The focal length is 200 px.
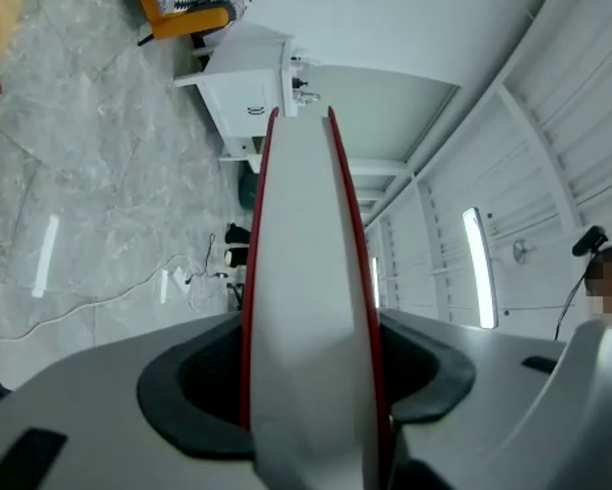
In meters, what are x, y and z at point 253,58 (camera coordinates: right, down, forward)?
(-0.357, -1.222, 0.951)

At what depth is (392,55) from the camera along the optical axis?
1.103 metres

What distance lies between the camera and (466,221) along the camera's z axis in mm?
1658

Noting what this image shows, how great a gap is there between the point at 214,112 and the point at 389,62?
1515 millimetres

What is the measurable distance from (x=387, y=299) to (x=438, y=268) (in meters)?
1.682

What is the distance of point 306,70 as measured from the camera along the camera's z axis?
1340mm

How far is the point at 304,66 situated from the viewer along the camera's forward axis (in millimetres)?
1055

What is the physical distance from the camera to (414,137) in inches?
88.07

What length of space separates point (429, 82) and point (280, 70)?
159.2 centimetres

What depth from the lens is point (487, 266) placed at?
1.420 meters

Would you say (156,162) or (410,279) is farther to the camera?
(410,279)

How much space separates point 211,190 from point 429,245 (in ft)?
9.258

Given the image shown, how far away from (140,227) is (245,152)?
1209 millimetres

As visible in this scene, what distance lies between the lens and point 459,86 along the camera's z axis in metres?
1.315

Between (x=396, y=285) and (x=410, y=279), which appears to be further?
(x=396, y=285)

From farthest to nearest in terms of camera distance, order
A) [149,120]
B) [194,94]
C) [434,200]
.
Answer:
1. [434,200]
2. [194,94]
3. [149,120]

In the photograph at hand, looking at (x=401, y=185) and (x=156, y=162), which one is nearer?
(x=156, y=162)

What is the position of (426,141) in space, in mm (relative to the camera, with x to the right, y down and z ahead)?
(1638, -1359, 2188)

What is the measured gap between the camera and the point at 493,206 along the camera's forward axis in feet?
5.154

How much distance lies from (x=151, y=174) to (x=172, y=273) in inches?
25.81

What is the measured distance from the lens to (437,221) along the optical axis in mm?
2595

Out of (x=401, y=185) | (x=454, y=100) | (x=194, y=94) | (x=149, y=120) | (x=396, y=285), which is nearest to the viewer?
(x=149, y=120)

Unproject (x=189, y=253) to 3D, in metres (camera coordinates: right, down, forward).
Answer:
(-0.901, 0.084, 1.420)
